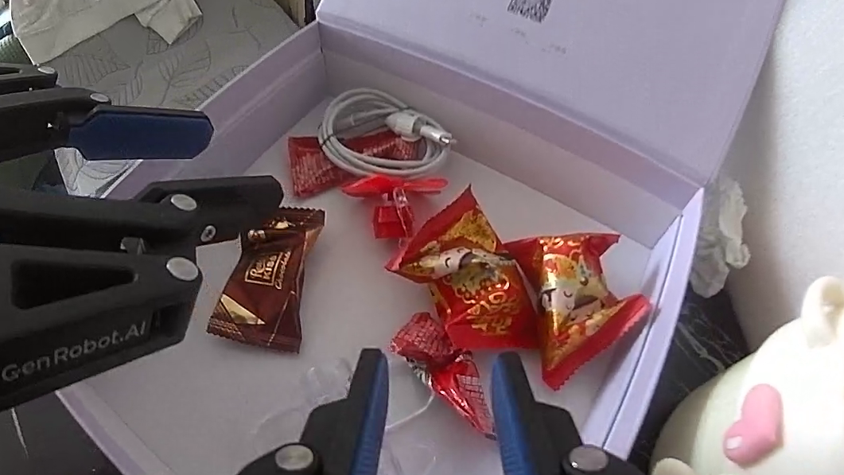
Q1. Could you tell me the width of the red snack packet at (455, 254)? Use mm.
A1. 39

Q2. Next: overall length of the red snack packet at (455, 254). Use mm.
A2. 67

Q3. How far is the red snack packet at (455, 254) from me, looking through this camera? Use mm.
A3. 202

